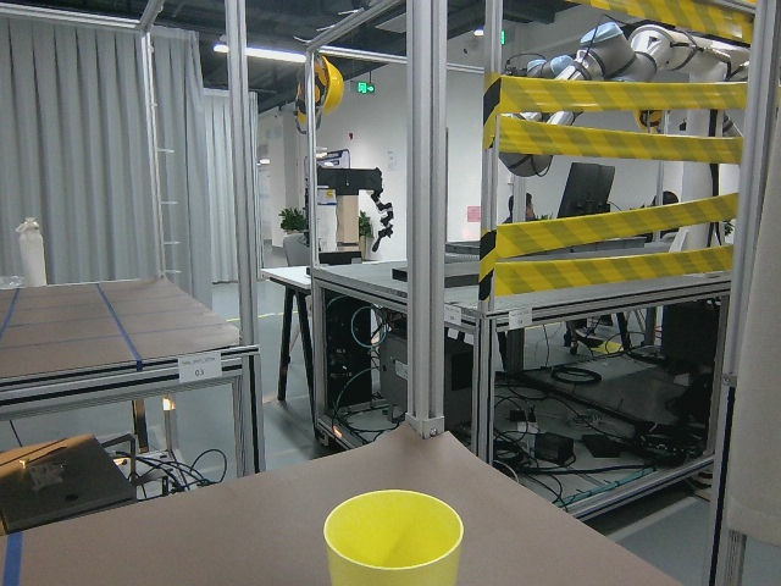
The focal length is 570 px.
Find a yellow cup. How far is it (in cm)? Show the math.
Position in the image: (388, 537)
Edges: (325, 537), (461, 537)
Span in the image = 461 - 325 = 136 px
Real span ~ 7.7 cm
Distance from the camera = focal length * real span / span in the image = 570 * 7.7 / 136 = 32.3 cm
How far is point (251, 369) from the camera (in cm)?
115.4
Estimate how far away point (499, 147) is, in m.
1.437
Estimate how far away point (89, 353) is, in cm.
110.0
